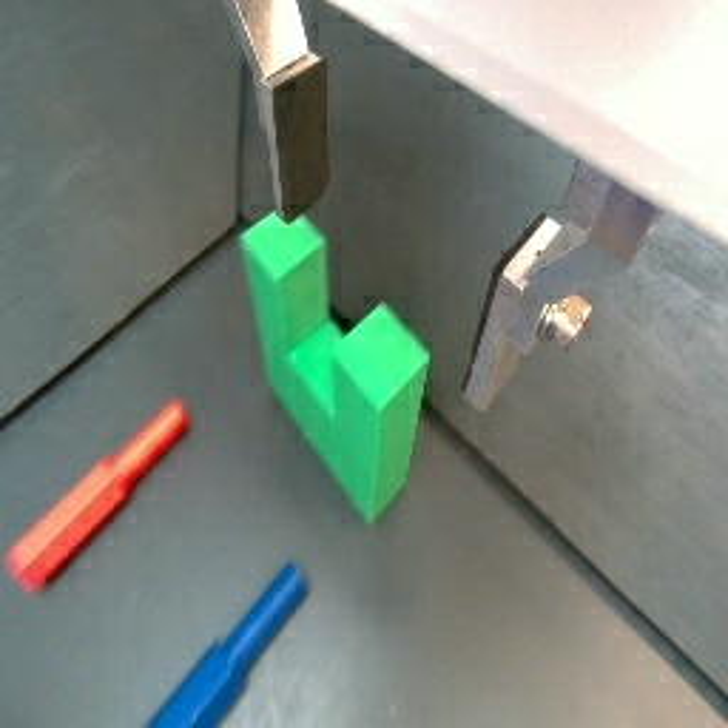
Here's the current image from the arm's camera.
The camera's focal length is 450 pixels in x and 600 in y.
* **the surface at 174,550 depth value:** 9.9 inches.
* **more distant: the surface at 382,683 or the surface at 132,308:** The surface at 132,308.
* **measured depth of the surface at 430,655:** 9.1 inches.
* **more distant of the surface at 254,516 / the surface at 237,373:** The surface at 237,373.
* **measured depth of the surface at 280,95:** 5.5 inches.
